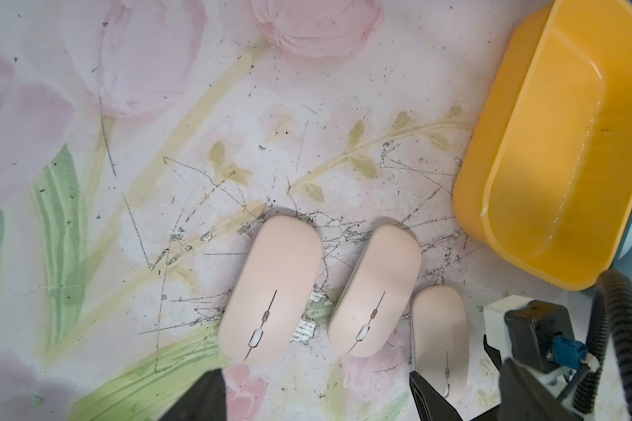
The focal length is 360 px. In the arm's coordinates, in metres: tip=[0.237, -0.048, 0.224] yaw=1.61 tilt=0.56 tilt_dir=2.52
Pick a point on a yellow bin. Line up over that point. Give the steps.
Yellow bin: pixel (550, 175)
Where the gripper would land: (277, 250)
Offset right in the image ≈ 0.290 m
Offset up in the image ≈ 0.052 m
Image right, in the arm's axes = (cos(yaw), sin(yaw)) = (cos(1.61), sin(1.61)) = (-0.039, 0.999)
Image up, in the arm's axes = (-sin(yaw), cos(yaw)) = (-0.999, -0.039)
Move = offset right · image right + offset up · image up = 0.290 · (-0.039, 0.999) + 0.052 · (-0.999, -0.039) = (-0.063, 0.288) m
Goal = tip + move = (0.237, -0.048) + (-0.063, 0.288) = (0.174, 0.240) m
Distance to move = √((-0.063)² + 0.288²) = 0.295 m
Lined up before the move (within 0.02 m)? 0.295 ≥ 0.02, so no
